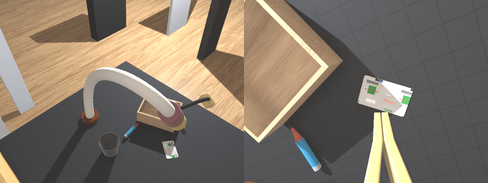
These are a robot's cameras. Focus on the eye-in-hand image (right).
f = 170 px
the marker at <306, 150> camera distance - 34 centimeters
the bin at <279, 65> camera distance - 31 centimeters
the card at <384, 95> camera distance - 29 centimeters
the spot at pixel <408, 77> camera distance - 28 centimeters
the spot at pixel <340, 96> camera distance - 31 centimeters
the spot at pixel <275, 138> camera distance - 36 centimeters
